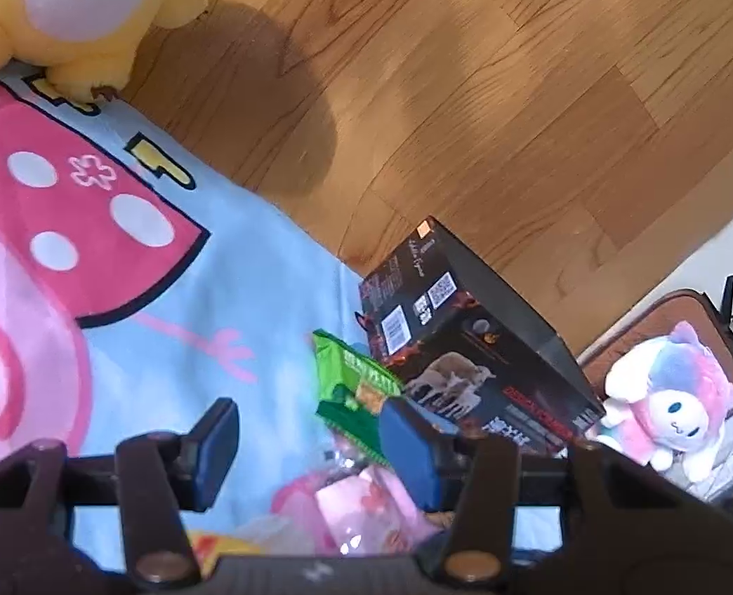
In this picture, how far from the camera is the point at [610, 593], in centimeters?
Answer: around 5.2 cm
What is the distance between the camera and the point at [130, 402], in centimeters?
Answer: around 17.7 cm
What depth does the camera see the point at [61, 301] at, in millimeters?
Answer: around 180 mm
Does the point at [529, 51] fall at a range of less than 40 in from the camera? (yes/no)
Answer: yes
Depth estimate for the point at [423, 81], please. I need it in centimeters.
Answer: around 42.4 cm
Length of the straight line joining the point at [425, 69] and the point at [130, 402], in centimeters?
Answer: around 36.4 cm
